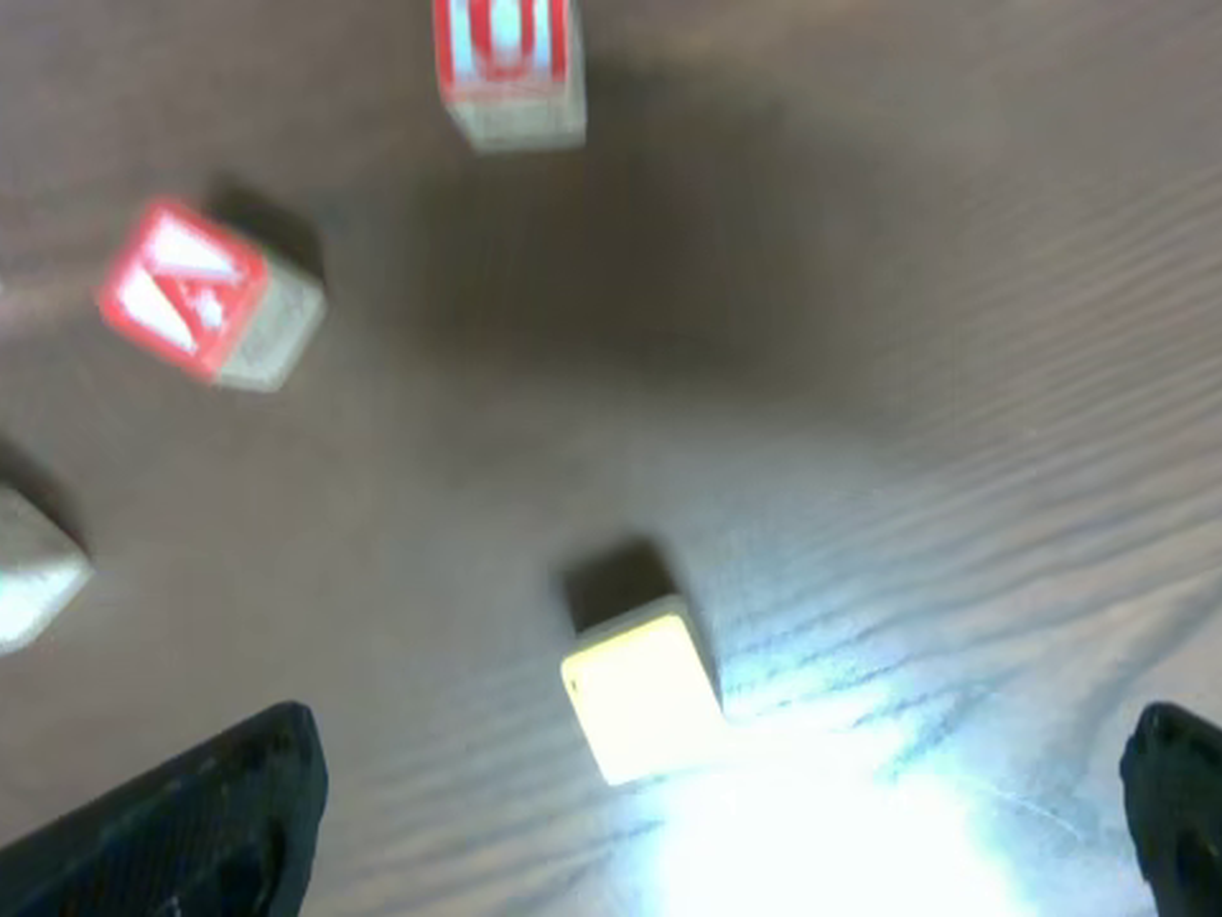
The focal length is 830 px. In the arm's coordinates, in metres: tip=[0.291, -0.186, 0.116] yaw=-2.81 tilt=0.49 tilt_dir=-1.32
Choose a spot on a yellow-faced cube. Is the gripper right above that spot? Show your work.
Yellow-faced cube: pixel (640, 689)
Spot straight below the gripper: (691, 602)
Error right in the image ~ -0.012 m
Error up in the image ~ -0.016 m
Image right, in the arm's axes = (cos(yaw), sin(yaw)) = (cos(-2.81), sin(-2.81)) = (-0.946, -0.326)
Image up, in the arm's axes = (-sin(yaw), cos(yaw)) = (0.326, -0.946)
Move = error right * image right + error up * image up = -0.012 * (-0.946, -0.326) + (-0.016) * (0.326, -0.946) = (0.006, 0.019) m
New position = tip + move = (0.291, -0.186) + (0.006, 0.019) = (0.297, -0.167) m
Distance to move = sqrt(0.006**2 + 0.019**2) = 0.01992 m
Lined up (within 0.02 m)? 0.01992 < 0.02, so yes
